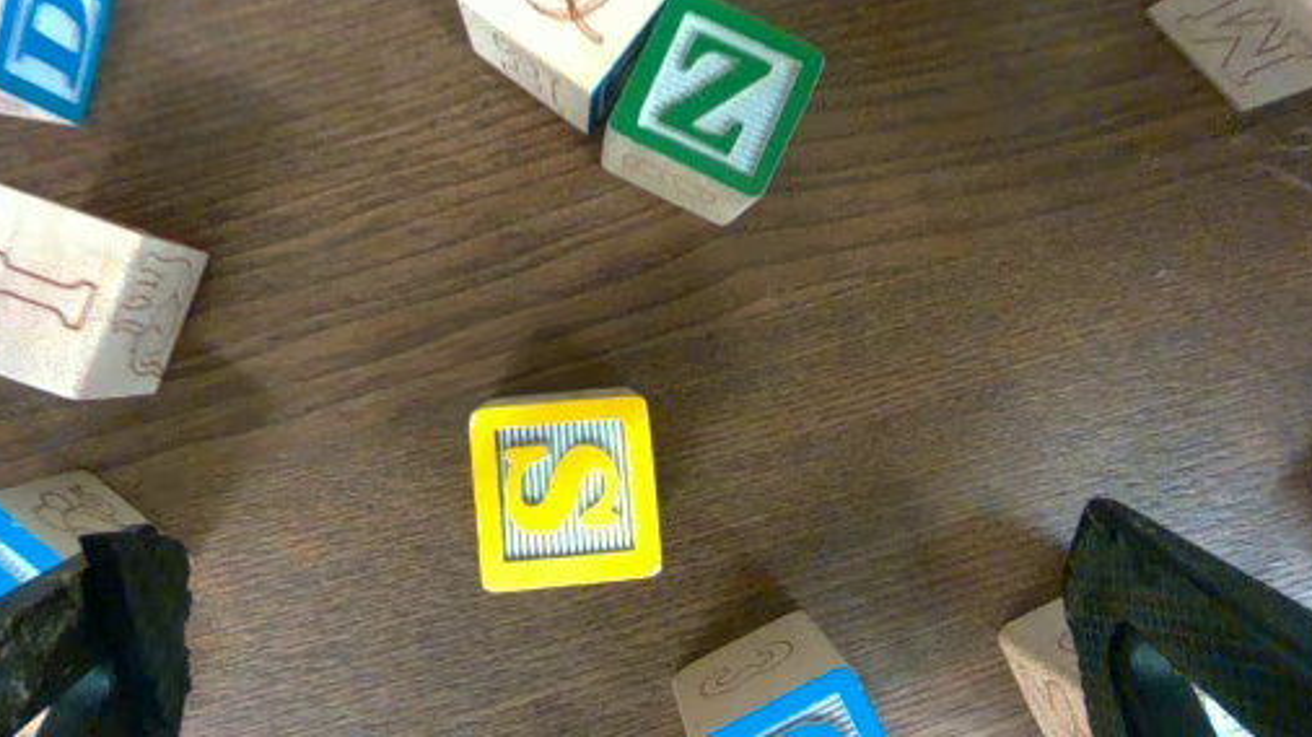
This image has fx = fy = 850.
Operator: Width of the yellow cube located at <561, 447> please. Use a full sentence.
Robot: The yellow cube located at <561, 447> has a width of 30 mm.
Operator: How much distance separates the camera from the wooden cube located at <66, 291>? Use a full sentence.
Robot: The distance between the lens and the wooden cube located at <66, 291> is 147 mm.
Operator: Distance, the yellow cube located at <561, 447> to the wooden cube located at <66, 291>? Use a full sentence.
Robot: The distance of the yellow cube located at <561, 447> from the wooden cube located at <66, 291> is about 91 mm.
